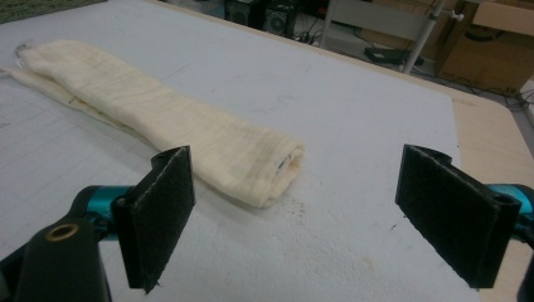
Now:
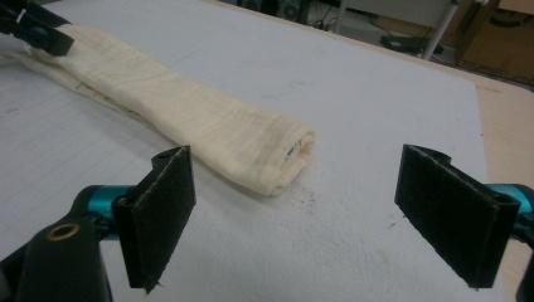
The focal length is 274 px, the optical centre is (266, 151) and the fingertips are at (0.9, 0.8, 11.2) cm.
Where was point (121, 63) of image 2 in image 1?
[115, 78]
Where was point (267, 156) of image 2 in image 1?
[259, 169]
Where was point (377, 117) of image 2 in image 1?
[361, 130]
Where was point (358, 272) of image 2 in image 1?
[346, 279]
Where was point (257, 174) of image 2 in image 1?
[250, 187]
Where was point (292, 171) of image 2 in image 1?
[283, 184]
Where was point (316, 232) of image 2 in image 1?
[306, 241]
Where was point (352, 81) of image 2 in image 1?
[337, 95]
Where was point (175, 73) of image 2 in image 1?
[168, 88]
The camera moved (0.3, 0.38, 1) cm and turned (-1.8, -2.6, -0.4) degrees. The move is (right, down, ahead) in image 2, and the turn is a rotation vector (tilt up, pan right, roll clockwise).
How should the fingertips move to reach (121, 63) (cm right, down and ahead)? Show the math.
Same point in image 1: (115, 78)
Lens distortion: small
Without the rotation = (115, 78) rotated by (1.8, 2.6, 0.4) degrees = (130, 70)
Disparity in x = 130 - 121 = 9 px, too small to triangulate
Depth ≈ 26.9 cm
Right of the camera = (x - centre x) · depth / focal length = (121 - 266) · 26.9 / 274 = -14.2 cm
Down from the camera = (y - centre y) · depth / focal length = (63 - 151) · 26.9 / 274 = -8.6 cm
Offset = (right, down, depth) - fingertips = (-14.2, -8.6, 26.9) - (0.9, 0.8, 11.2) = (-15.1, -9.4, 15.7) cm
Between the fingers? no
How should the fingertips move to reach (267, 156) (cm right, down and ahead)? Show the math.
Same point in image 1: (259, 169)
Lens distortion: small
Without the rotation = (259, 169) rotated by (1.8, 2.6, 0.4) degrees = (271, 160)
Disparity in x = 271 - 267 = 4 px, too small to triangulate
Depth ≈ 18.8 cm
Right of the camera = (x - centre x) · depth / focal length = (267 - 266) · 18.8 / 274 = 0.1 cm
Down from the camera = (y - centre y) · depth / focal length = (156 - 151) · 18.8 / 274 = 0.3 cm
Offset = (right, down, depth) - fingertips = (0.1, 0.3, 18.8) - (0.9, 0.8, 11.2) = (-0.8, -0.5, 7.6) cm
Between the fingers? no
